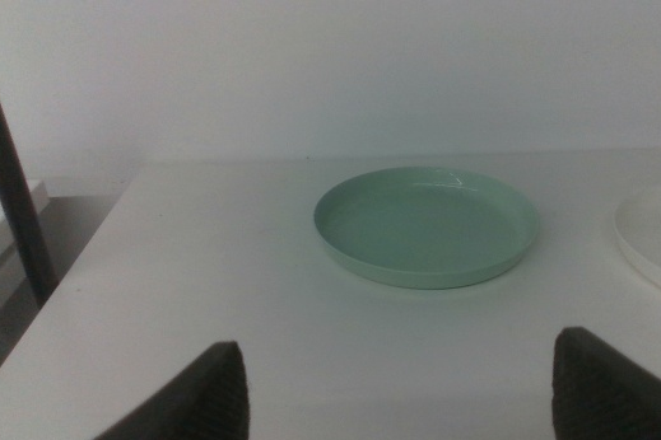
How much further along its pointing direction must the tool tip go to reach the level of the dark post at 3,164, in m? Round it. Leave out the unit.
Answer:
0.29
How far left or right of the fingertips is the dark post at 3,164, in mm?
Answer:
left 268
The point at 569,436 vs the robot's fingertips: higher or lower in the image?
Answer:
lower
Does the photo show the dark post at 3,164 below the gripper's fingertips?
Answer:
no
